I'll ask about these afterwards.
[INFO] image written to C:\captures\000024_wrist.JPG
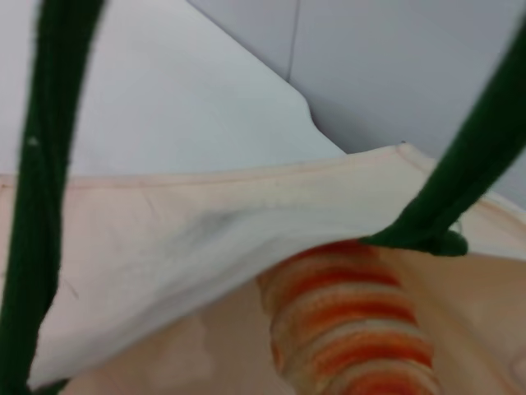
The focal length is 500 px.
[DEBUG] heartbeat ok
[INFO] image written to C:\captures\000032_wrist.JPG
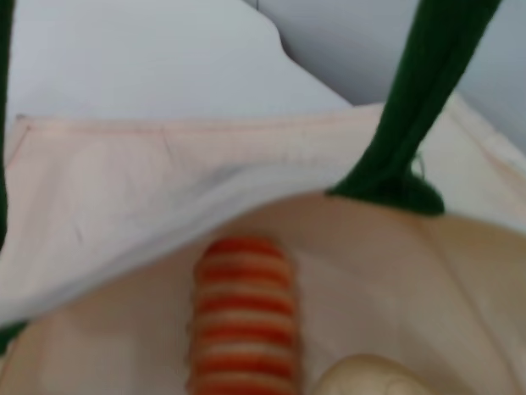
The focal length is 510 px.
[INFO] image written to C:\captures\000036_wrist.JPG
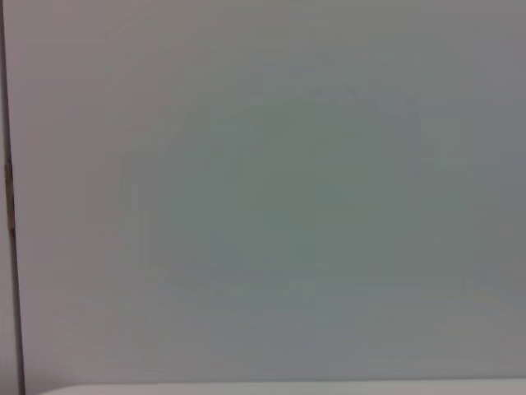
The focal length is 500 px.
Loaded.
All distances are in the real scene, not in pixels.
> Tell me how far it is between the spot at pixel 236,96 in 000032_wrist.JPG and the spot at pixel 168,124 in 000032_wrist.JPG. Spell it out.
seven centimetres
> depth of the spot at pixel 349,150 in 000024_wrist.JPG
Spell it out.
fifty-three centimetres
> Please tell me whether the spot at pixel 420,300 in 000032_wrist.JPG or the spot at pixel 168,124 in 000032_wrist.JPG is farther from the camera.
the spot at pixel 168,124 in 000032_wrist.JPG
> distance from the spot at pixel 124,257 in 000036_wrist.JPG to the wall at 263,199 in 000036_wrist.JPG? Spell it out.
eleven centimetres
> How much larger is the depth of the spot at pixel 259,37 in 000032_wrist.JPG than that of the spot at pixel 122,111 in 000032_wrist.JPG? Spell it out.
seven centimetres
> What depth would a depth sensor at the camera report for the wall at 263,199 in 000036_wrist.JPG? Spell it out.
thirty-five centimetres
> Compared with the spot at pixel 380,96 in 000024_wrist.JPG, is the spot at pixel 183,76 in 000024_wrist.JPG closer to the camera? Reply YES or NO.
NO
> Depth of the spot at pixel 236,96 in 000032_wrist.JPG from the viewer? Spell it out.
forty-six centimetres
